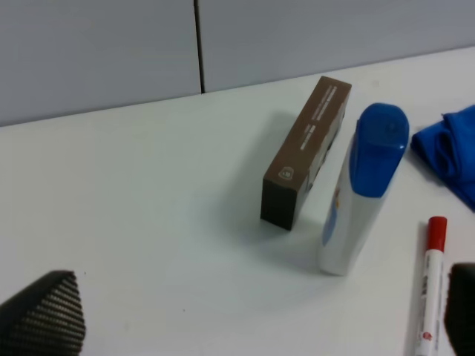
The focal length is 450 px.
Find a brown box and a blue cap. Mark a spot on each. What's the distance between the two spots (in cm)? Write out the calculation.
Brown box: at (291, 174), depth ~ 39.0 cm
Blue cap: at (381, 135), depth ~ 29.0 cm
Offset in the image plane ~ 5.3 cm
Depth offset = 39.0 - 29.0 = 10.0 cm
Straight-line distance = sqrt(offset in the image plane**2 + depth offset**2) = sqrt(5.3**2 + 10.0**2) = 11.3 cm
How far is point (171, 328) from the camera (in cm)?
37.2
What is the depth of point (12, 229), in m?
0.422
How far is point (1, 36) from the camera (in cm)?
42.8
